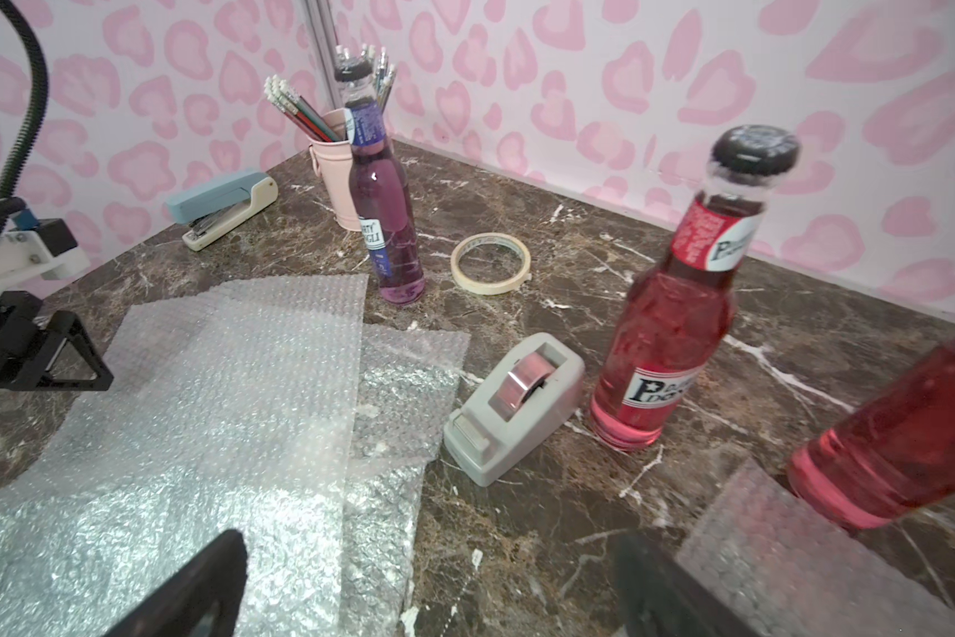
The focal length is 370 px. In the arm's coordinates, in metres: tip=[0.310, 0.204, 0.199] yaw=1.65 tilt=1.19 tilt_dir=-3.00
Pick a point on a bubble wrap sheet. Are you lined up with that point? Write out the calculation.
Bubble wrap sheet: at (819, 595)
Where the gripper would land if it went straight down: (470, 634)
Error right in the picture: about 0.209 m
Error up in the picture: about 0.018 m
Picture right, in the arm's axes = (cos(yaw), sin(yaw)) = (cos(1.65), sin(1.65)) = (-0.079, 0.997)
Picture up, in the arm's axes = (-sin(yaw), cos(yaw)) = (-0.997, -0.079)
Move = error right * picture right + error up * picture up = 0.209 * (-0.079, 0.997) + 0.018 * (-0.997, -0.079) = (-0.034, 0.207) m
Goal = tip + move = (0.310, 0.204) + (-0.034, 0.207) = (0.276, 0.411) m
Distance to move = sqrt((-0.034)^2 + 0.207^2) = 0.210 m
Lined up (within 0.02 m)? 0.210 >= 0.02, so no
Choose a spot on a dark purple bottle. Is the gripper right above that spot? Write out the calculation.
Dark purple bottle: at (377, 182)
Where the gripper would land if it went straight down: (470, 634)
Error right in the picture: about -0.054 m
Error up in the picture: about 0.277 m
Picture right, in the arm's axes = (cos(yaw), sin(yaw)) = (cos(1.65), sin(1.65)) = (-0.079, 0.997)
Picture up, in the arm's axes = (-sin(yaw), cos(yaw)) = (-0.997, -0.079)
Move = error right * picture right + error up * picture up = -0.054 * (-0.079, 0.997) + 0.277 * (-0.997, -0.079) = (-0.272, -0.076) m
Goal = tip + move = (0.310, 0.204) + (-0.272, -0.076) = (0.038, 0.128) m
Distance to move = sqrt((-0.272)^2 + (-0.076)^2) = 0.282 m
Lined up (within 0.02 m)? 0.282 >= 0.02, so no
